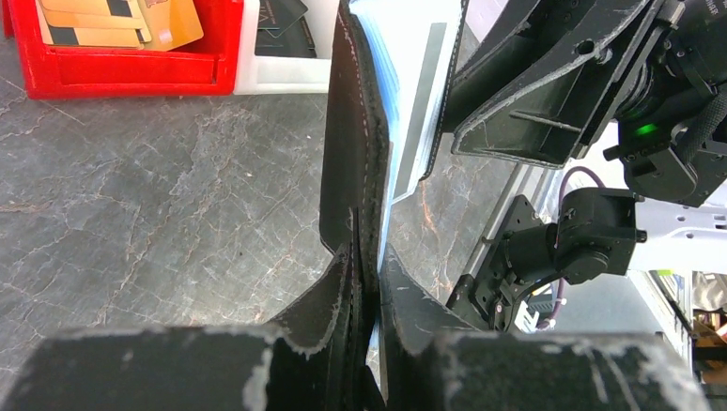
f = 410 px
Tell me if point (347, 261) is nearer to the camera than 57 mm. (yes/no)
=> No
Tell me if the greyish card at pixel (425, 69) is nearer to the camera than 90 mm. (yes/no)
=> No
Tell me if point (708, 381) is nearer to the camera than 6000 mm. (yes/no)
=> Yes
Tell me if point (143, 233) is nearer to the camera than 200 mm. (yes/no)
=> No
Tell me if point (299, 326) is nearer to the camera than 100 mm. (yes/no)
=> Yes
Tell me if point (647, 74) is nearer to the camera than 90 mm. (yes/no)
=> No
